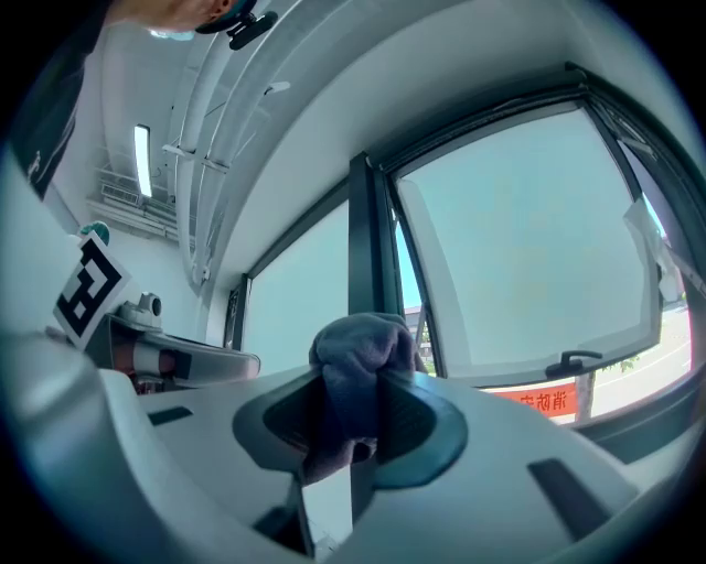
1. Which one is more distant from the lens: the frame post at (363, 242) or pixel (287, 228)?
Pixel (287, 228).
